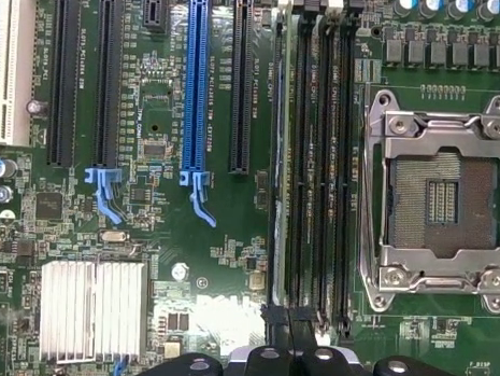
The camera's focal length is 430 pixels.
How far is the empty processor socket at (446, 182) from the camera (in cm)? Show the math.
Actual span ≈ 8.4 cm
Endpoints: (445, 292), (448, 112)
Apparent span = √((448 - 445)² + (292 - 112)²) = 180 px
Depth = focal length · actual span / apparent span = 430 · 8.4 / 180 = 20.1 cm
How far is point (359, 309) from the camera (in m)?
0.198
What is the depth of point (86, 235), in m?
0.196
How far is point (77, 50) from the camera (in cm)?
19.7
